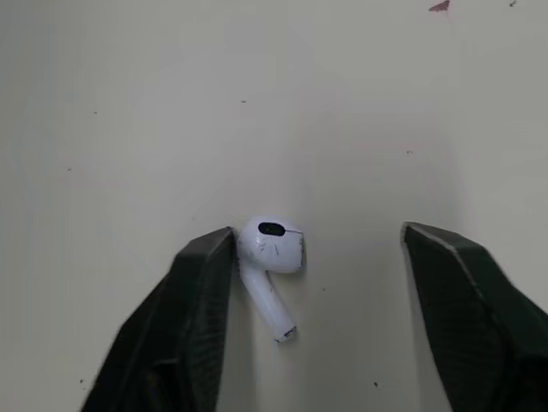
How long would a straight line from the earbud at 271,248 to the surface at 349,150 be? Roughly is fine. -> 0.04 metres.
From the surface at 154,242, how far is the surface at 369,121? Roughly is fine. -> 0.07 metres.
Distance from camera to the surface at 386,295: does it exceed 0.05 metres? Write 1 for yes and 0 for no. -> 1
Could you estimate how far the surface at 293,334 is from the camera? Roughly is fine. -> 0.10 metres.
